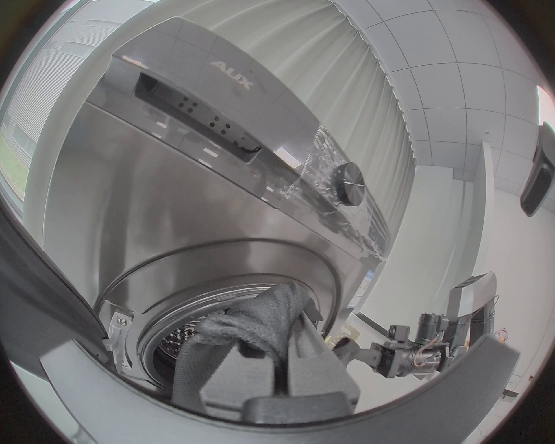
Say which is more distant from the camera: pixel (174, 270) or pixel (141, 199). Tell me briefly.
Of pixel (174, 270) and pixel (141, 199), the one sitting further away is pixel (174, 270).
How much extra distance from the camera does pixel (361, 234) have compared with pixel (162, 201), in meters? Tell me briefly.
From the camera, pixel (361, 234) is more distant than pixel (162, 201) by 0.134m.
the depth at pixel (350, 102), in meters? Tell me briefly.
Pixel (350, 102) has a depth from the camera of 0.859m.
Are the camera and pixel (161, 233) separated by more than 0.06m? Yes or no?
Yes
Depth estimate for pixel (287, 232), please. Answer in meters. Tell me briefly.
From the viewpoint of this photo, pixel (287, 232) is 0.165m away.
